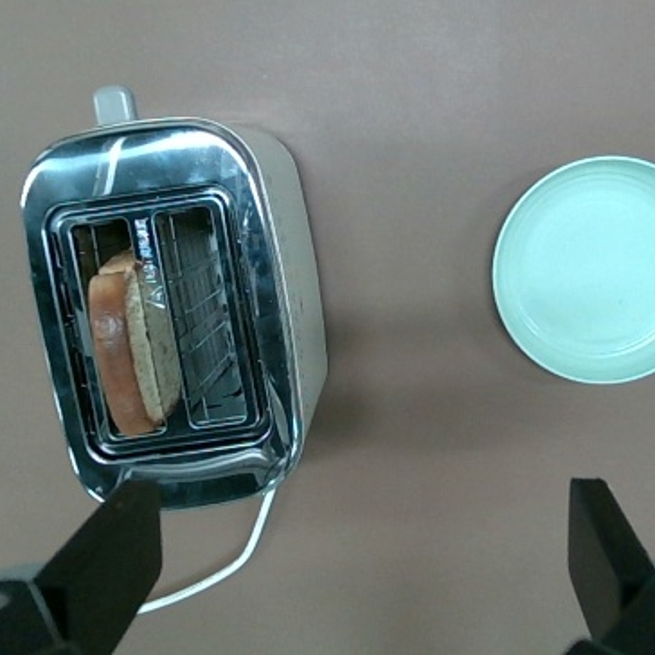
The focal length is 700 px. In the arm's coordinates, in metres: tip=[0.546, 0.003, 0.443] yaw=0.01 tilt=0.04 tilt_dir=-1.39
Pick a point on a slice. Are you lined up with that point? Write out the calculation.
Slice: pixel (135, 348)
Spot straight below the gripper: (395, 235)
Offset right in the picture: about -0.146 m
Offset up in the picture: about -0.033 m
Picture right, in the arm's axes = (cos(yaw), sin(yaw)) = (cos(0.01), sin(0.01)) = (1.000, 0.010)
Picture up, in the arm's axes = (-sin(yaw), cos(yaw)) = (-0.010, 1.000)
Move = offset right * picture right + offset up * picture up = -0.146 * (1.000, 0.010) + (-0.033) * (-0.010, 1.000) = (-0.146, -0.034) m
Goal = tip + move = (0.546, 0.003) + (-0.146, -0.034) = (0.400, -0.031) m
Length of the move = sqrt((-0.146)^2 + (-0.034)^2) = 0.150 m
Lined up (within 0.02 m)? 0.150 >= 0.02, so no
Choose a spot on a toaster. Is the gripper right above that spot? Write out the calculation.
Toaster: pixel (195, 197)
Spot straight below the gripper: (395, 235)
Offset right in the picture: about -0.117 m
Offset up in the picture: about 0.051 m
Picture right, in the arm's axes = (cos(yaw), sin(yaw)) = (cos(0.01), sin(0.01)) = (1.000, 0.010)
Picture up, in the arm's axes = (-sin(yaw), cos(yaw)) = (-0.010, 1.000)
Move = offset right * picture right + offset up * picture up = -0.117 * (1.000, 0.010) + 0.051 * (-0.010, 1.000) = (-0.118, 0.050) m
Goal = tip + move = (0.546, 0.003) + (-0.118, 0.050) = (0.428, 0.053) m
Length of the move = sqrt((-0.118)^2 + 0.050^2) = 0.128 m
Lined up (within 0.02 m)? 0.128 >= 0.02, so no
